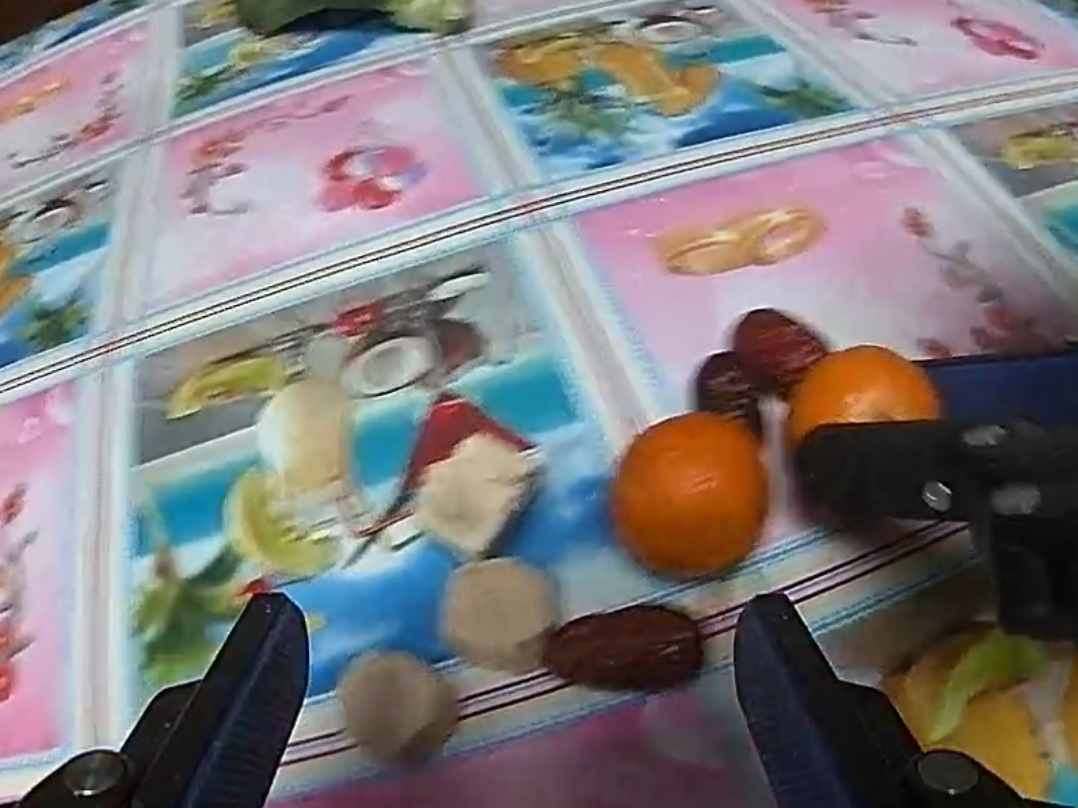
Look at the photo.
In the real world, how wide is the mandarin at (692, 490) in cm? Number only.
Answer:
3.1
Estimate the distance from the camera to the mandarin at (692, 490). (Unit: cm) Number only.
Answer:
15.4
